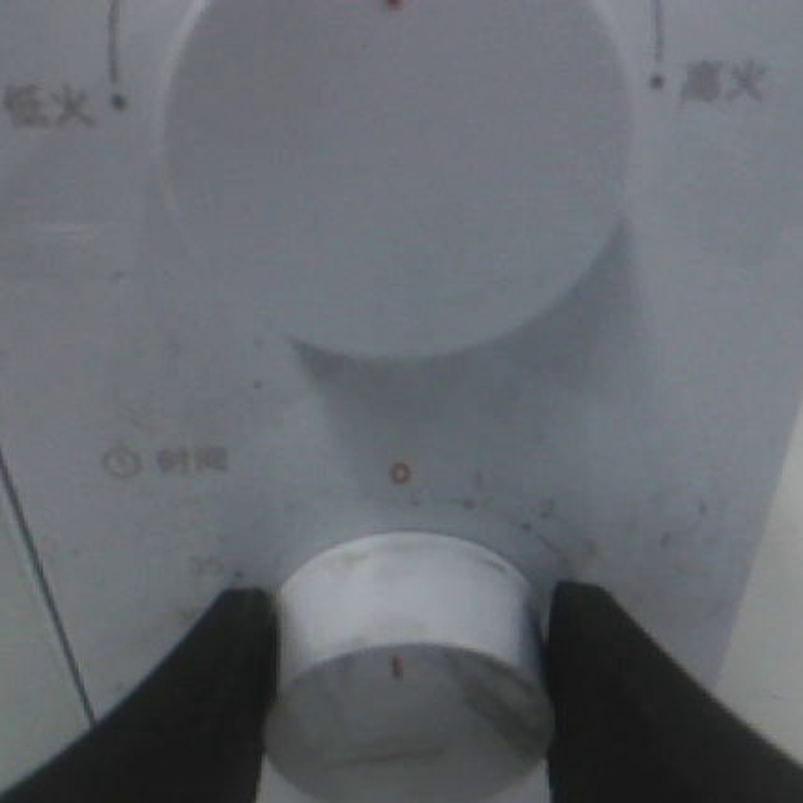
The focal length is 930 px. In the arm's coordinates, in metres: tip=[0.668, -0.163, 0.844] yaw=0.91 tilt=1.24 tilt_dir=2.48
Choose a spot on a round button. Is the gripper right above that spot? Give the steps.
Round button: pixel (393, 176)
Going straight down, the gripper lands at: (404, 654)
Error right in the image ~ -0.003 m
Error up in the image ~ -0.006 m (measured parallel to the ground, though from here the point appears above the landing spot)
Image right, in the arm's axes = (cos(yaw), sin(yaw)) = (cos(0.91), sin(0.91)) = (0.614, 0.790)
Image up, in the arm's axes = (-sin(yaw), cos(yaw)) = (-0.790, 0.614)
Move = error right * image right + error up * image up = -0.003 * (0.614, 0.790) + (-0.006) * (-0.790, 0.614) = (0.003, -0.006) m
New position = tip + move = (0.668, -0.163) + (0.003, -0.006) = (0.671, -0.169) m
Length of the move = sqrt(0.003**2 + (-0.006)**2) = 0.007 m
Lined up (within 0.02 m)? 0.007 < 0.02, so yes
